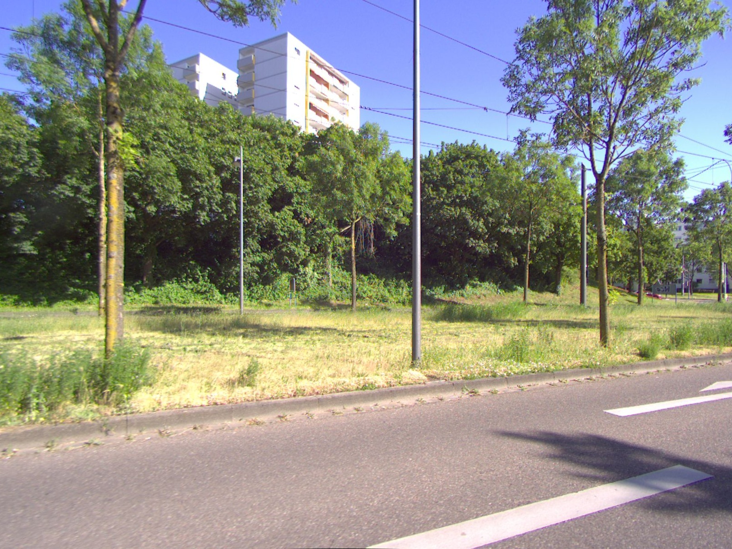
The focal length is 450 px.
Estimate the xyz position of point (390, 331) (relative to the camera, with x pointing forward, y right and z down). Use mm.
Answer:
(11348, 605, 1360)

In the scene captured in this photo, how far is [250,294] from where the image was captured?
27.6 m

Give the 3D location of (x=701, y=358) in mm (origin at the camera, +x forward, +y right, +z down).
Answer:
(9159, 6581, 1587)

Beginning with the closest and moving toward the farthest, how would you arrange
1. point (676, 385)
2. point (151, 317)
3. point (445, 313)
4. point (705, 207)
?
point (676, 385)
point (151, 317)
point (445, 313)
point (705, 207)

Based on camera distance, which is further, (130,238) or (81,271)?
(130,238)

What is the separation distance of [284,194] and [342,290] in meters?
9.38

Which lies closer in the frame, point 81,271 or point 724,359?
point 724,359

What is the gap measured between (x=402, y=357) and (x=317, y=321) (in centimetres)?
686

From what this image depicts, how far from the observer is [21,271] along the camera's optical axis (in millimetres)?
22818

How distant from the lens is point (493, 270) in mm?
43587

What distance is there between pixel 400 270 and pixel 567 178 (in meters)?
16.9

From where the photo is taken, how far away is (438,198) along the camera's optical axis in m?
32.9

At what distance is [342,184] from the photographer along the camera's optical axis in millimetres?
19086

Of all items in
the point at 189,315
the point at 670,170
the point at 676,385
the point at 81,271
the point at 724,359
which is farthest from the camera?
the point at 670,170

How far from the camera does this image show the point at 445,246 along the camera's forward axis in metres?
38.3

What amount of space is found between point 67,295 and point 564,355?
2381cm

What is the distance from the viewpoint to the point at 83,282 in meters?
23.6

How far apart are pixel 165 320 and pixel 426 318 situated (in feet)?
27.3

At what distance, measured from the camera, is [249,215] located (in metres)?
26.6

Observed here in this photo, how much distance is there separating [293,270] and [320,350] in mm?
24930

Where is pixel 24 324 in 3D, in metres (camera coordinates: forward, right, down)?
(10.98, -8.64, 1.21)

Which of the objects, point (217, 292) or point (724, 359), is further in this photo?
point (217, 292)

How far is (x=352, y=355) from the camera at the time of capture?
23.5ft
